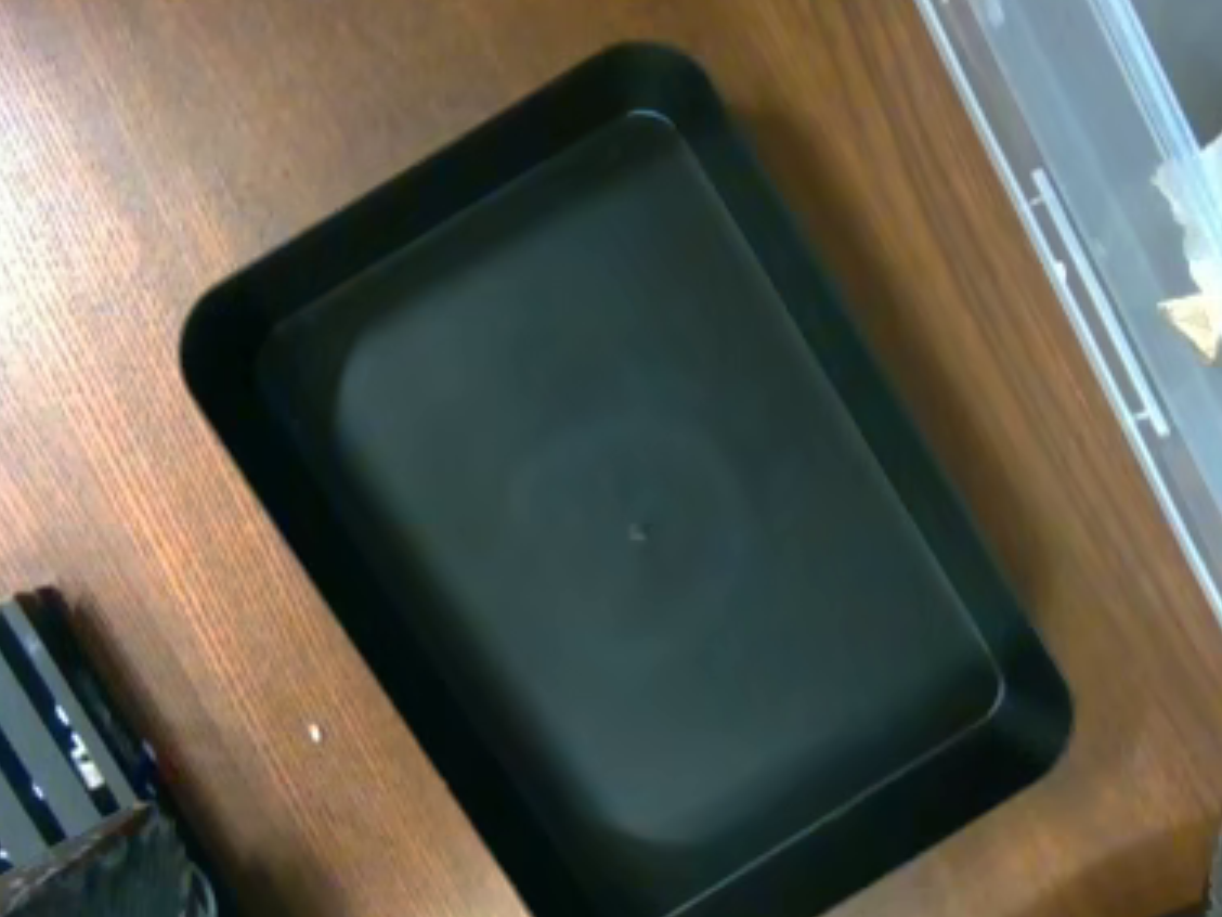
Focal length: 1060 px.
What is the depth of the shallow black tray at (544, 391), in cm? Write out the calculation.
Actual size ≈ 28.0 cm
Opposite edges: (410, 172), (853, 888)
Size in the image = √((853 − 410)² + (888 − 172)²) = 842 px
Depth = focal length × actual size / size in the image = 1060 × 28.0 / 842 = 35.2 cm
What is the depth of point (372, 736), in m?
0.37
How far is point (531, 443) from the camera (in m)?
0.36
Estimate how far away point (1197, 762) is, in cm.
39.0
